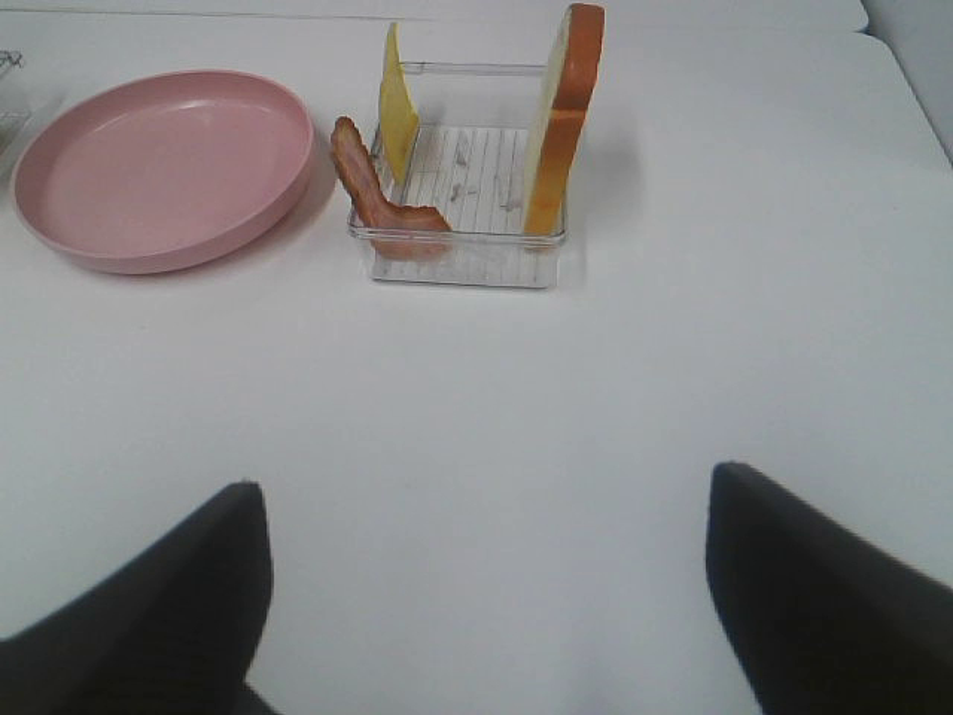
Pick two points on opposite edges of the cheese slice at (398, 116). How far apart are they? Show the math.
Physical size ~ 9.8 cm
Endpoints: (388, 34), (406, 177)
Size in pixels = sqrt((406 - 388)**2 + (177 - 34)**2) = 144 px
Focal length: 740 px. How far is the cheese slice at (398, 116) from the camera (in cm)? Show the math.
Depth = focal length * physical size / size in pixels = 740 * 9.8 / 144 = 50.4 cm
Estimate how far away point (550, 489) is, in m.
0.387
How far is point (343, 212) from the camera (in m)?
0.529
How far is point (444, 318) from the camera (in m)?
0.464
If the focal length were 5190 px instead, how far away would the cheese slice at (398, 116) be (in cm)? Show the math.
Depth = focal length * physical size / size in pixels = 5190 * 9.8 / 144 = 353.2 cm
